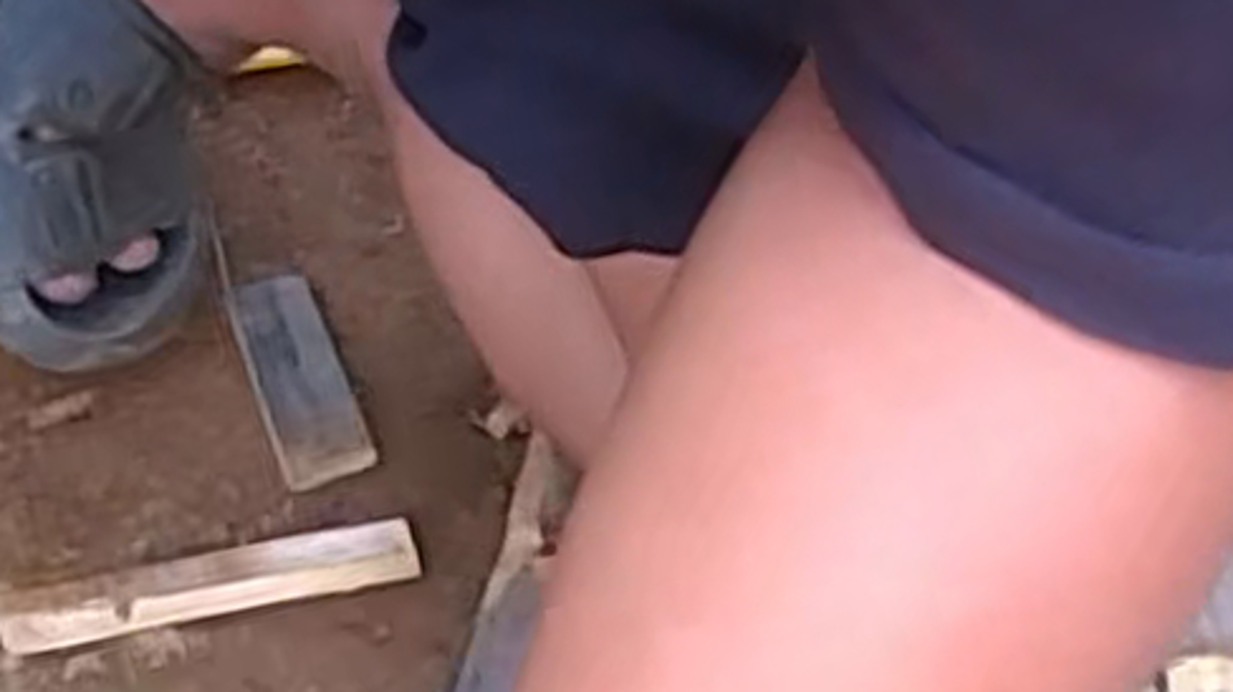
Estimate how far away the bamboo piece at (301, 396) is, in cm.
69.7
